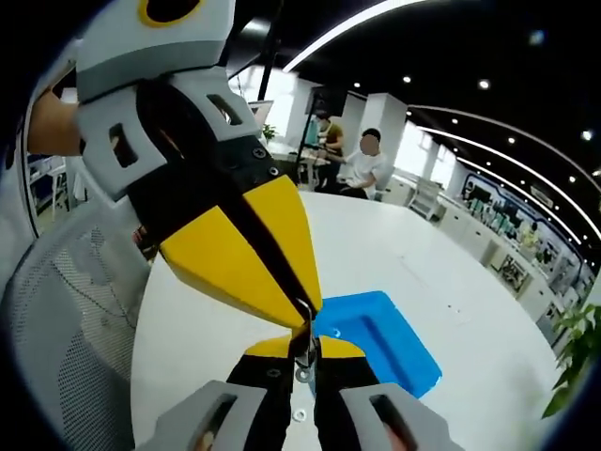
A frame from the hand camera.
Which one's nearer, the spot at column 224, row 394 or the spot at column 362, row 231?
Looking at the spot at column 224, row 394 and the spot at column 362, row 231, the camera sits closer to the spot at column 224, row 394.

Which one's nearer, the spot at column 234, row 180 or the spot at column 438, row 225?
Looking at the spot at column 234, row 180 and the spot at column 438, row 225, the camera sits closer to the spot at column 234, row 180.

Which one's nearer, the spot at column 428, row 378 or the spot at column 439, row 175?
Looking at the spot at column 428, row 378 and the spot at column 439, row 175, the camera sits closer to the spot at column 428, row 378.

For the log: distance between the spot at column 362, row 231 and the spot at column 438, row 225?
The real-world distance between the spot at column 362, row 231 and the spot at column 438, row 225 is approximately 2350 millimetres.

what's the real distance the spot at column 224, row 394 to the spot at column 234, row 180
The segment joining the spot at column 224, row 394 and the spot at column 234, row 180 has a length of 73 millimetres.

